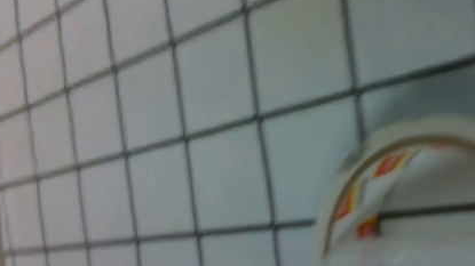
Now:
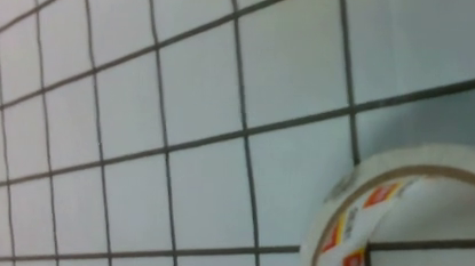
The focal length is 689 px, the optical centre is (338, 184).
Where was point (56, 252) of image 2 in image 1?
[86, 241]
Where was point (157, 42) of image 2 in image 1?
[172, 39]
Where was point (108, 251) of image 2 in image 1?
[135, 237]
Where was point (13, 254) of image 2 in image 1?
[44, 245]
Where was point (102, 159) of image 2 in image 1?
[125, 150]
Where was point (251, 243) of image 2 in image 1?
[268, 220]
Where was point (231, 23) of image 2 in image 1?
[242, 18]
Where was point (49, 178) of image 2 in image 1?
[77, 172]
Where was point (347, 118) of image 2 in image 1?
[352, 98]
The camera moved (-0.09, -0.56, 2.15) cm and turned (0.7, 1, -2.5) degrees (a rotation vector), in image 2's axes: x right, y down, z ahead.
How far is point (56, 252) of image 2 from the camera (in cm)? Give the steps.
Same point in image 1: (86, 241)
Lens distortion: small
Without the rotation = (86, 241) rotated by (-0.7, -1, 2.5) degrees = (70, 238)
Parallax in x = 70 − 56 = 14 px
Pixels from centre = 70 − 338 = -268 px
Depth = (focal length × move right − pixels from centre × move ahead) / parallax = (689 × (-0.09) − (-268) × 2.15) / 14 = (-62.01 − (-576.2)) / 14 = 514.19 / 14 = 36.7 cm
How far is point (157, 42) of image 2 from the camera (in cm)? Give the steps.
Same point in image 1: (172, 39)
Lens distortion: small
Without the rotation = (172, 39) rotated by (-0.7, -1, 2.5) degrees = (166, 40)
Parallax in x = 166 − 157 = 9 px, too small to triangulate
Estimated depth ≈ 30.1 cm
